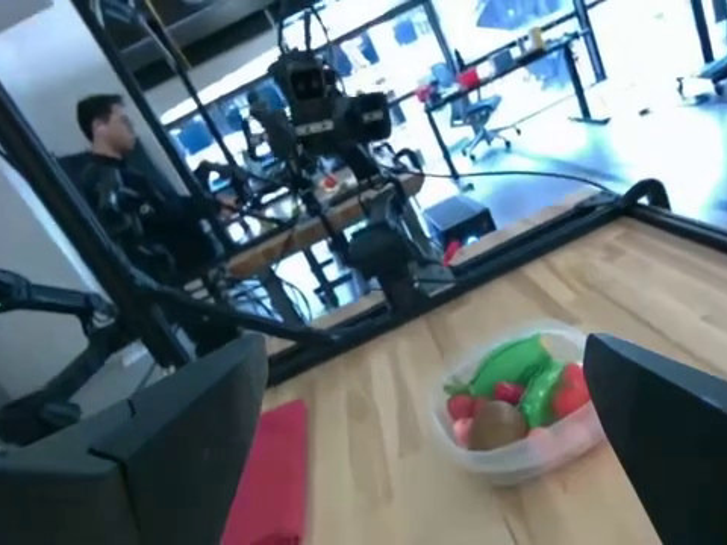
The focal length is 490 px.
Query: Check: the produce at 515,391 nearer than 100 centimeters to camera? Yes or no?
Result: Yes.
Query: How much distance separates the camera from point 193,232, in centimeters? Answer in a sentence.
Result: Point 193,232 sits 220.9 centimeters from the camera.
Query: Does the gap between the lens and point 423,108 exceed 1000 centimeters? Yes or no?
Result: No.
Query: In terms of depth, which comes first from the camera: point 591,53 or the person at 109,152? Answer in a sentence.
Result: Of the two, point 591,53 and the person at 109,152, the one nearest the camera is the person at 109,152.
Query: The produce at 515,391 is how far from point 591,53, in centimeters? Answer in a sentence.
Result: The actual distance between point 591,53 and the produce at 515,391 is close to 450.7 centimeters.
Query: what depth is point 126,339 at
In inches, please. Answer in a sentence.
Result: Point 126,339 appears at a camera distance of 32.1 inches.
